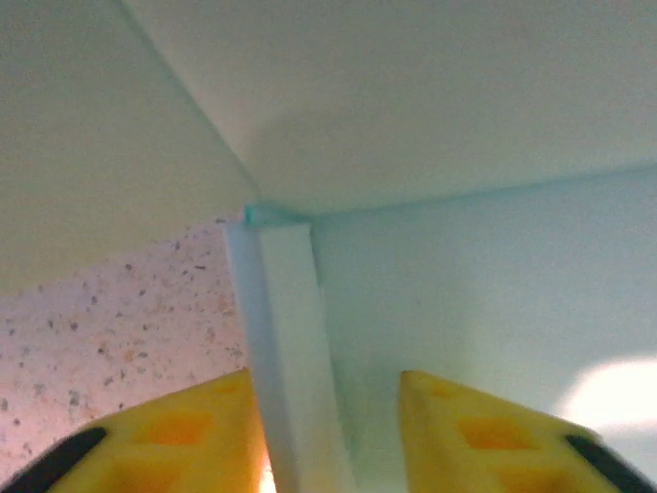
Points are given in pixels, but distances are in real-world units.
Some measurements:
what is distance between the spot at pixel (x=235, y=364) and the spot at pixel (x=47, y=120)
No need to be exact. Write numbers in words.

Nine centimetres

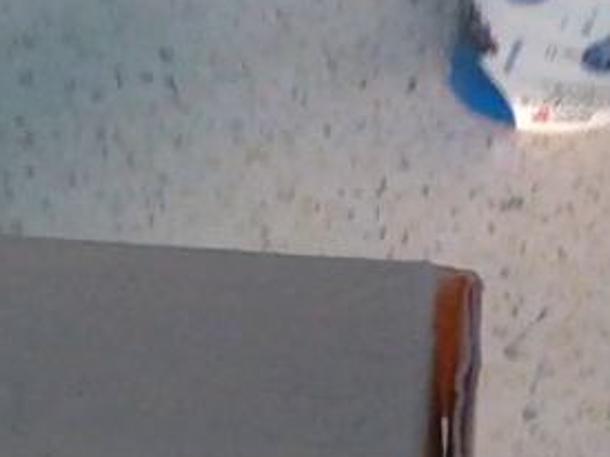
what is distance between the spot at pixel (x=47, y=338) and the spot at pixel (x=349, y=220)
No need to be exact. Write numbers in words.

Sixteen centimetres

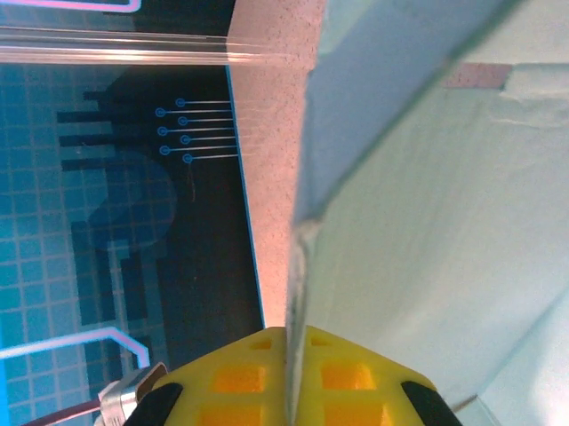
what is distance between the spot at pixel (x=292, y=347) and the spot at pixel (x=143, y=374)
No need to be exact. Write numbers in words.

Eighteen centimetres

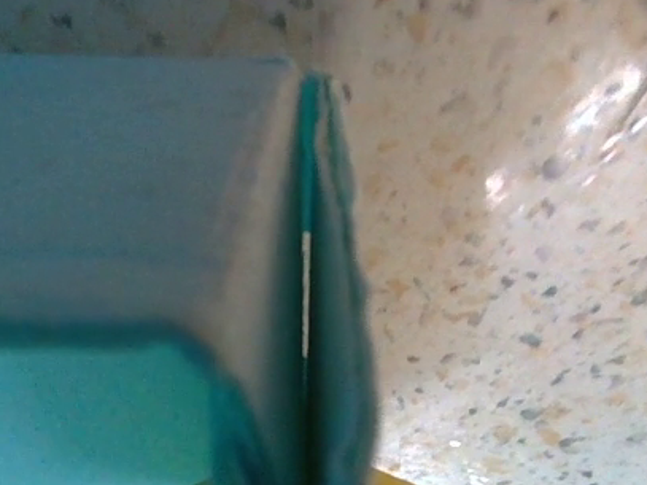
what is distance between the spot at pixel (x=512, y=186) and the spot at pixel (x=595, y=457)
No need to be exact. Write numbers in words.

Five centimetres

